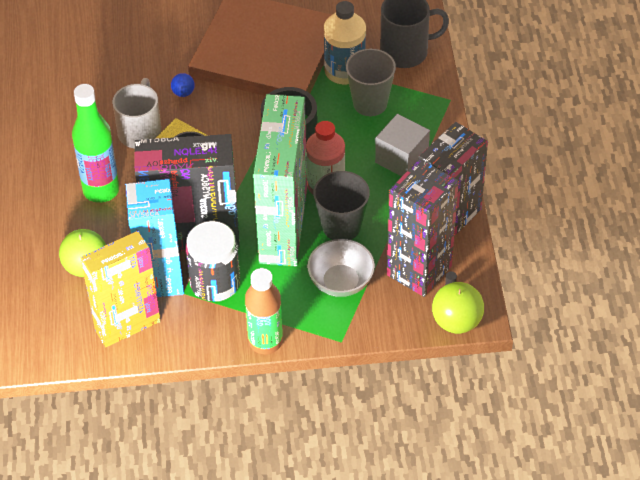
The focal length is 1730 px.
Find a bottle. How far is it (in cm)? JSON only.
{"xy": [263, 313], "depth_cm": 250.9}
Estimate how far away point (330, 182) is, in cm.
270.7
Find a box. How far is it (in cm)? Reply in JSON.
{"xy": [421, 227], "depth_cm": 252.8}
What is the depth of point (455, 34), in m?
4.031
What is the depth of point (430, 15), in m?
2.914
